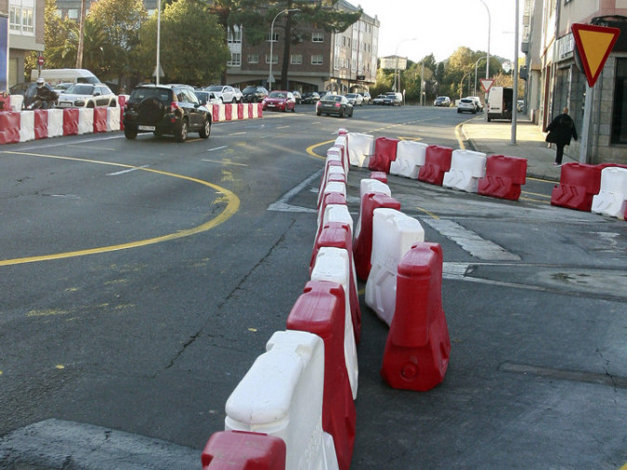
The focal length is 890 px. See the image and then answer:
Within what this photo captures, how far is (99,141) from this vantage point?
25562mm

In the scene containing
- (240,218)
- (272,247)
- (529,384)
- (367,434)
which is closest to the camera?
(367,434)

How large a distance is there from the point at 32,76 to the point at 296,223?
56.8 meters

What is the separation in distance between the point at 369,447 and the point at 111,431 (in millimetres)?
1423

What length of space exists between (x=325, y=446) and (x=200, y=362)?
7.10ft

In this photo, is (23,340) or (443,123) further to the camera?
(443,123)

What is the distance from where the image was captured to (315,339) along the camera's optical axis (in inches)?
162

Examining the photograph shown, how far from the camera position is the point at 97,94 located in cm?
4301

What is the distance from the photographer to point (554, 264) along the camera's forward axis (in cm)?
1044

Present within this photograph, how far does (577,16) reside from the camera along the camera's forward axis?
29.3 m

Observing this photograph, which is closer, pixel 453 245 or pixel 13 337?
pixel 13 337

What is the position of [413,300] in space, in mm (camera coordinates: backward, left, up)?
(-5935, -666, -435)

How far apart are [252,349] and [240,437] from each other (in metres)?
3.45

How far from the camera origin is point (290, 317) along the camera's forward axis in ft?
14.9

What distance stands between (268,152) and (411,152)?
5.18m

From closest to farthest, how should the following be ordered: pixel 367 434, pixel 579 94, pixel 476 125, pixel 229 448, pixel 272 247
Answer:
pixel 229 448, pixel 367 434, pixel 272 247, pixel 579 94, pixel 476 125

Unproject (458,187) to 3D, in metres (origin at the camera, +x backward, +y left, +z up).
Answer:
(-18.99, -3.08, 1.02)

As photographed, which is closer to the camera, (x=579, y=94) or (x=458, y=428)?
(x=458, y=428)

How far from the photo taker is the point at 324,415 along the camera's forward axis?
14.2ft

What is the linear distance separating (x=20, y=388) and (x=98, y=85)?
40581mm

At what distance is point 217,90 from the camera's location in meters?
66.1

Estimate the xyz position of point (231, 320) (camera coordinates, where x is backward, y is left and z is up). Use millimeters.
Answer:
(-7249, 664, -698)

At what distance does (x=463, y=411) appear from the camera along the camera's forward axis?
5554 mm
